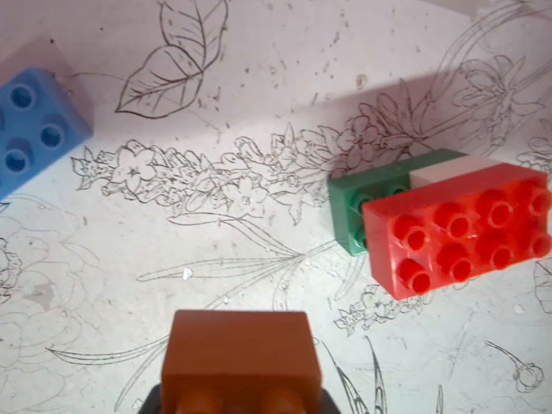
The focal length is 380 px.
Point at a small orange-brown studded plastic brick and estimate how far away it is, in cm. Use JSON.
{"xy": [240, 361], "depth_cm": 7.6}
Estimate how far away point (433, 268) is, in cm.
14.1
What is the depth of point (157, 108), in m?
0.171
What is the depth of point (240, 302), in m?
0.199
